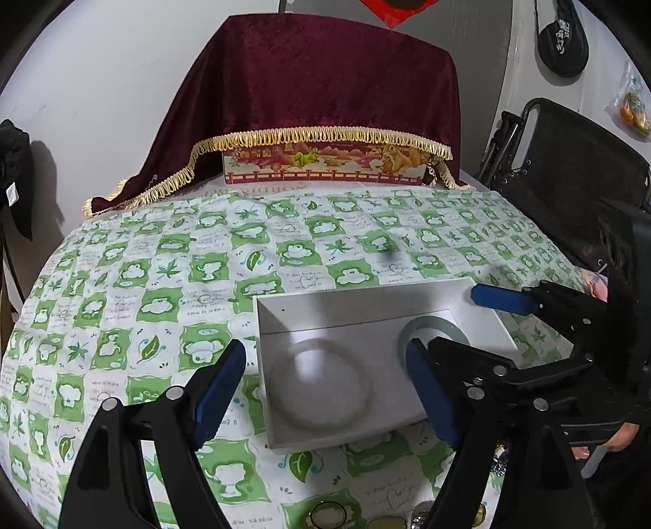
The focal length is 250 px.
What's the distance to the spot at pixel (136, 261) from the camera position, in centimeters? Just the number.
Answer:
22.6
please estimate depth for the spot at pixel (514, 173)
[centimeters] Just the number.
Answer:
59.3
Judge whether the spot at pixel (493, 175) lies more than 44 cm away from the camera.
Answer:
Yes.
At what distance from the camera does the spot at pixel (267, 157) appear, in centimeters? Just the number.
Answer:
38.9
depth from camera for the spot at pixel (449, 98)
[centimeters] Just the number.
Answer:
34.1
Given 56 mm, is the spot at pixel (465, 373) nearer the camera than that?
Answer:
No.
